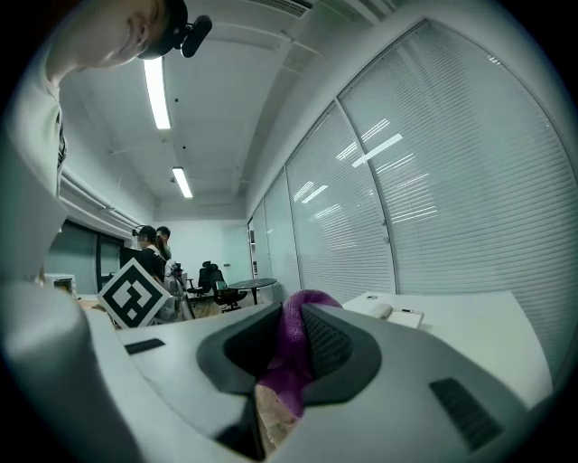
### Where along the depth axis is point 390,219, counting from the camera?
2.3 feet

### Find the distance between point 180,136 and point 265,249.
9.9 feet

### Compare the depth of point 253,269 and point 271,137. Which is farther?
point 253,269

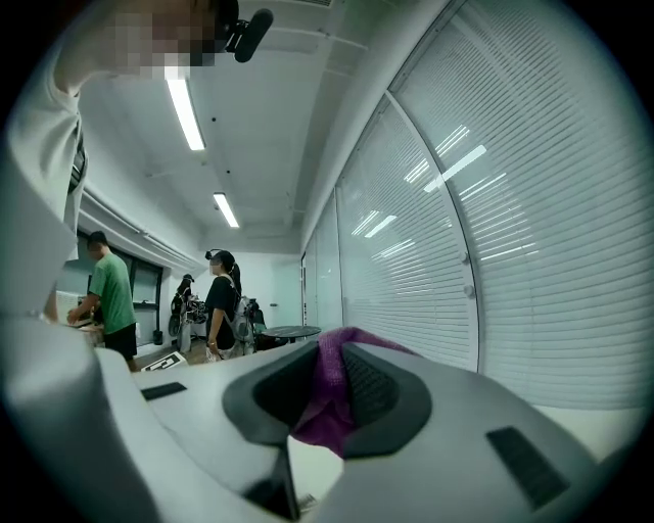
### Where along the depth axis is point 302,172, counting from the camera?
9.4 feet

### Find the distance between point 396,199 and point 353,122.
3.8 feet

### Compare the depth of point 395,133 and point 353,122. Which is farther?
point 353,122

